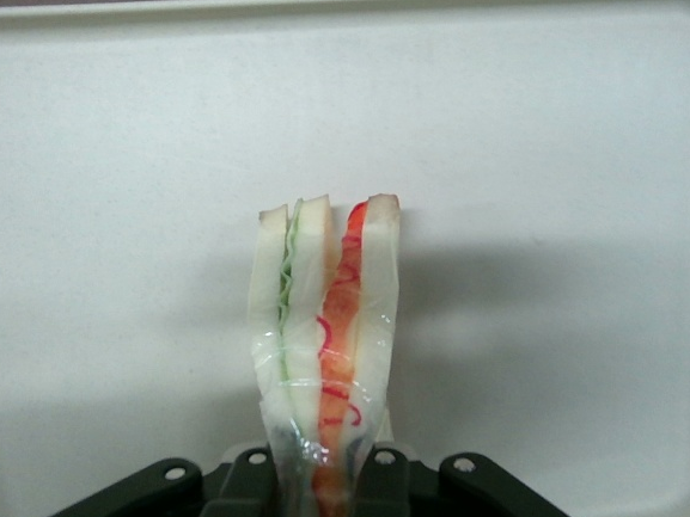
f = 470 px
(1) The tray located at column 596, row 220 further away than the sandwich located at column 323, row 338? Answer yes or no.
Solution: yes
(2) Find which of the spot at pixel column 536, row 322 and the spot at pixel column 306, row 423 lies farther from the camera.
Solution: the spot at pixel column 536, row 322
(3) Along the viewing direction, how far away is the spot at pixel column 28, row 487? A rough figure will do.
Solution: 0.22 meters
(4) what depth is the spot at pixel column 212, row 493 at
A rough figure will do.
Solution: 0.10 meters
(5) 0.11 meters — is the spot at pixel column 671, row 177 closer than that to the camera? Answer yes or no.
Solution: no
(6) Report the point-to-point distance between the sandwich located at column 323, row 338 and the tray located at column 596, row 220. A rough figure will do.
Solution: 0.15 meters
